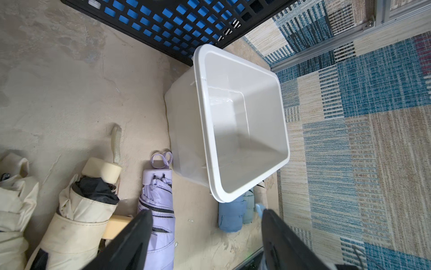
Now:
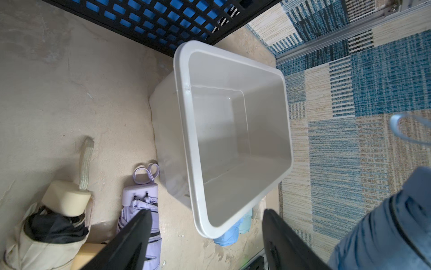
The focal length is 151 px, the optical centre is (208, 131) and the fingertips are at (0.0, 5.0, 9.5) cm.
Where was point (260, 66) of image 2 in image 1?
[259, 69]
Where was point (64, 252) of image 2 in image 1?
[104, 210]
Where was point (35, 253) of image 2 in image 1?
[84, 207]
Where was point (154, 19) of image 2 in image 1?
[172, 30]
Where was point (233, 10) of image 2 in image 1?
[235, 23]
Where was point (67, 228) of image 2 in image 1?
[107, 191]
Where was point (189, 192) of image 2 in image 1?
[205, 161]
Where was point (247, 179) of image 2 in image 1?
[250, 168]
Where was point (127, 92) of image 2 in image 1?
[146, 89]
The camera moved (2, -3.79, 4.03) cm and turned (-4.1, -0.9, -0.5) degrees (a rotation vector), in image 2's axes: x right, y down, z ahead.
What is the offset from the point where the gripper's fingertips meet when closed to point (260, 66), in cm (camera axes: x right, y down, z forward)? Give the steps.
Same point in image 1: (259, 69)
Lens distortion: small, but non-square pixels can throw off triangulation
Estimated depth: about 27.1 cm
Right of the camera: about 9.3 cm
Down from the camera: about -10.9 cm
Offset = (right, down, depth) - fingertips = (9.3, -10.9, 27.1) - (0.0, 5.0, 9.5) = (9.3, -15.9, 17.6) cm
Is that point where the fingertips would close? no
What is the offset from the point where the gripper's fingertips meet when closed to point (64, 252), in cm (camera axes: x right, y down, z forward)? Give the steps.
Same point in image 1: (104, 210)
Lens distortion: small
Corrected for the turn = (104, 210) rotated by (4.1, 0.9, 0.5) degrees = (110, 195)
Parallax in y = 195 - 252 = -57 px
Pixels from centre = 195 - 131 = 64 px
Depth = (focal length * move down - pixels from centre * move ahead) / parallax = (151 * (-3.79) - 64 * 4.03) / (-57) = (-572.29 - 257.92) / (-57) = -830.21 / (-57) = 14.6 cm
Right of the camera: about -14.0 cm
Down from the camera: about 11.1 cm
Offset = (right, down, depth) - fingertips = (-14.0, 11.1, 14.6) - (0.0, 5.0, 9.5) = (-14.0, 6.1, 5.1) cm
Is that point where the fingertips would close? no
